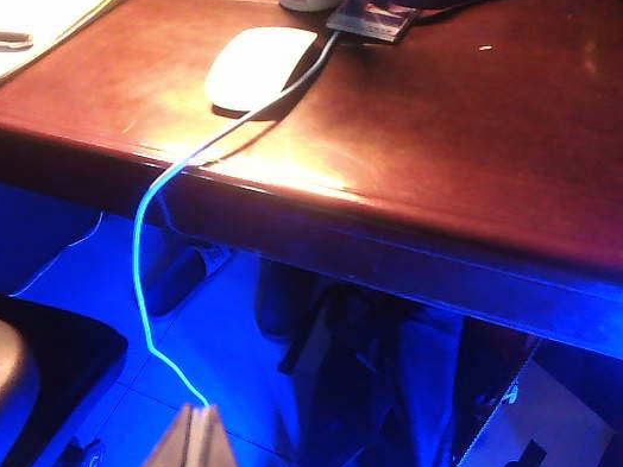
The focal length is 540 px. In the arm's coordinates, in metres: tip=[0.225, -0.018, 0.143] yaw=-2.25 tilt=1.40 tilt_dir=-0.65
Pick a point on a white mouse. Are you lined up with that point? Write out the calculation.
White mouse: pixel (259, 68)
Spot straight below the gripper: below the image
Error right in the image ≈ -0.002 m
Error up in the image ≈ 0.307 m
Image right, in the arm's axes = (cos(yaw), sin(yaw)) = (cos(-2.25), sin(-2.25)) = (-0.628, -0.778)
Image up, in the arm's axes = (-sin(yaw), cos(yaw)) = (0.778, -0.628)
Move = error right * image right + error up * image up = -0.002 * (-0.628, -0.778) + 0.307 * (0.778, -0.628) = (0.240, -0.191) m
Target = tip + move = (0.225, -0.018) + (0.240, -0.191) = (0.465, -0.209) m
Distance to move = sqrt(0.240^2 + (-0.191)^2) = 0.307 m
Lined up (within 0.02 m)? 0.307 >= 0.02, so no
